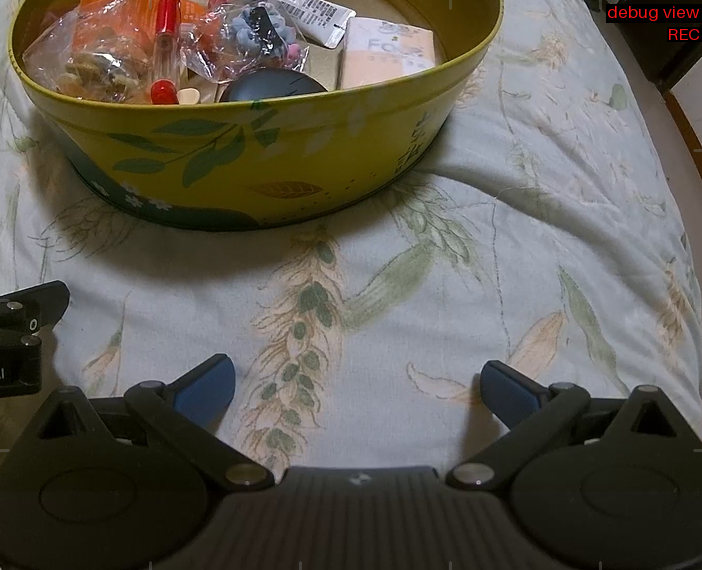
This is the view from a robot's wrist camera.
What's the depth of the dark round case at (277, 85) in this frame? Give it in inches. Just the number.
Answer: 6.4
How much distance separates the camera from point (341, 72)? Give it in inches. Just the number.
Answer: 7.0
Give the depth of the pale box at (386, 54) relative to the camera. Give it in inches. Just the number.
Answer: 7.1
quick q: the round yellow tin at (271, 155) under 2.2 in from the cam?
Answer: no
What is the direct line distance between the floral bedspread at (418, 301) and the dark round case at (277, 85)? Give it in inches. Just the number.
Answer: 4.7
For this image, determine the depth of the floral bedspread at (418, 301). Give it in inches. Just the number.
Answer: 6.6
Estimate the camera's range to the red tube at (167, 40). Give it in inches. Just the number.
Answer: 5.2
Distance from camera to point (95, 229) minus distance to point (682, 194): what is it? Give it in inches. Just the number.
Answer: -39.8
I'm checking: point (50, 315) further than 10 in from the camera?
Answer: no
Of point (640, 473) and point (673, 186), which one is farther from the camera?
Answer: point (673, 186)
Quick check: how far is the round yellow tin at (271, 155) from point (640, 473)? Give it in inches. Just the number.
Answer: 5.3
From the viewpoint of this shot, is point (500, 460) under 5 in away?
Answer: yes
